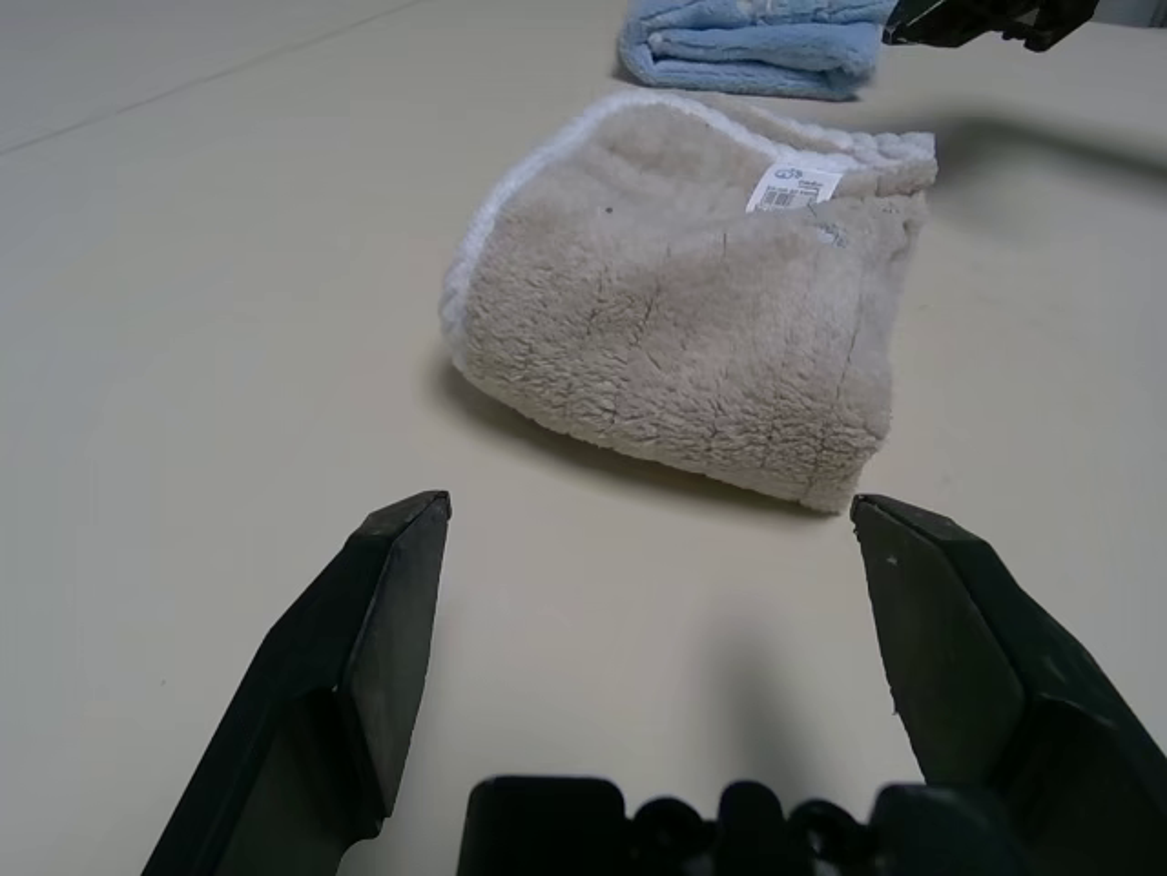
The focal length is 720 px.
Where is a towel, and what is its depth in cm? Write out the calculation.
Location: (666, 323)
Endpoints: (460, 246), (891, 325)
Apparent size = √((891 − 460)² + (325 − 246)²) = 438 px
True size ≈ 12.0 cm
Distance from the camera = focal length × true size ÷ apparent size = 720 × 12.0 ÷ 438 = 19.7 cm
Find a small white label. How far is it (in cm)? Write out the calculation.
Location: (788, 187)
Endpoints: (755, 188), (837, 181)
Apparent size = √((837 − 755)² + (188 − 181)²) = 82 px
True size ≈ 2.8 cm
Distance from the camera = focal length × true size ÷ apparent size = 720 × 2.8 ÷ 82 = 24.6 cm
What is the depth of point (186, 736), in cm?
14.9
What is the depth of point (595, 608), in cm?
17.0
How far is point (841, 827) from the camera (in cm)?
6.2
